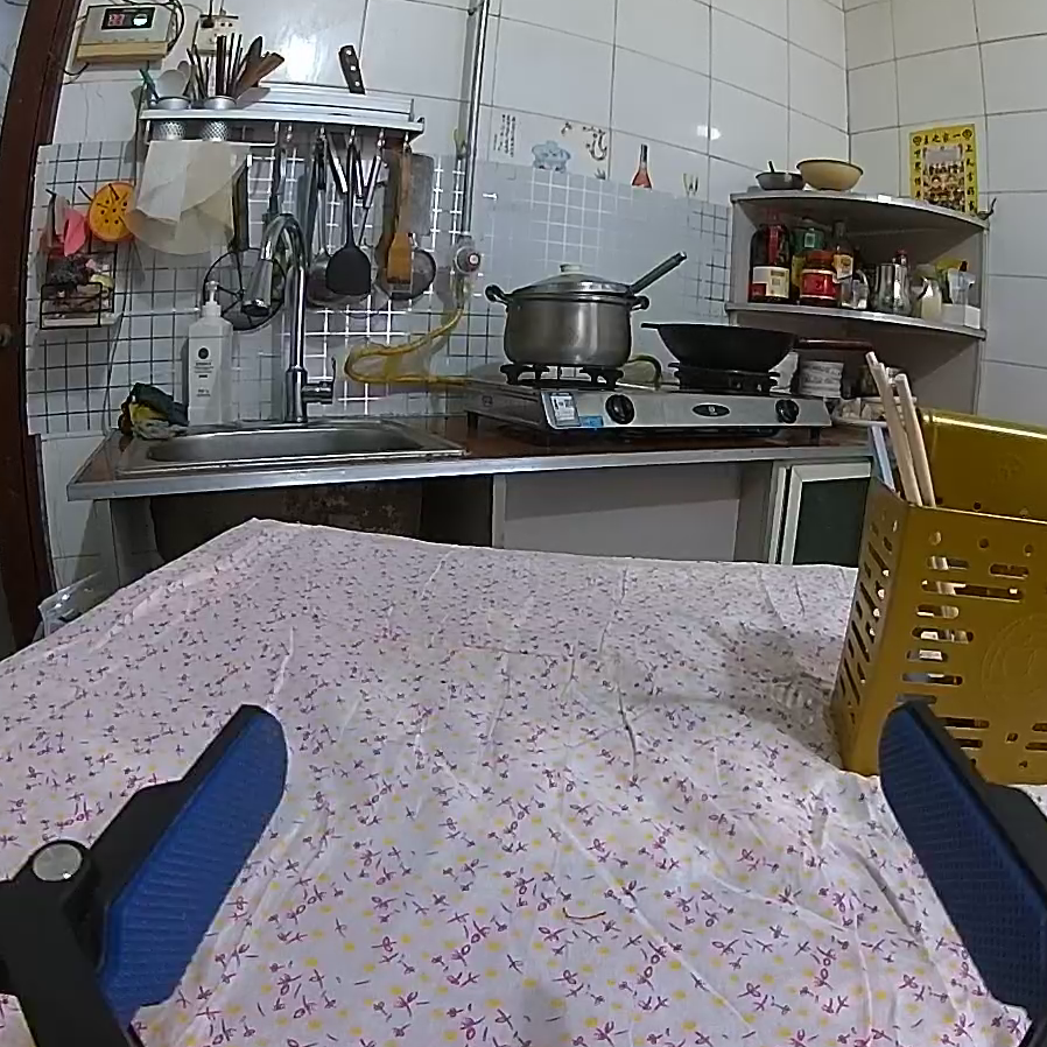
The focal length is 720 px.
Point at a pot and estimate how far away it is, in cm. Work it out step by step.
Position in the image: (575, 317)
Edge pixels: (585, 276), (596, 367)
Size in pixels = √((596 - 585)² + (367 - 276)²) = 92 px
Real size ≈ 16.9 cm
Depth = focal length · real size / size in pixels = 720 · 16.9 / 92 = 132.3 cm
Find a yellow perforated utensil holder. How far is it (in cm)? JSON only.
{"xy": [1021, 629], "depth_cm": 27.1}
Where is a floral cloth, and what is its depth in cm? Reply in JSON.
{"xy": [568, 954], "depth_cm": 19.3}
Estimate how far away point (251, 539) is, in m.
0.55
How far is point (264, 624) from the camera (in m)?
0.40
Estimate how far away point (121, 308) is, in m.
1.18
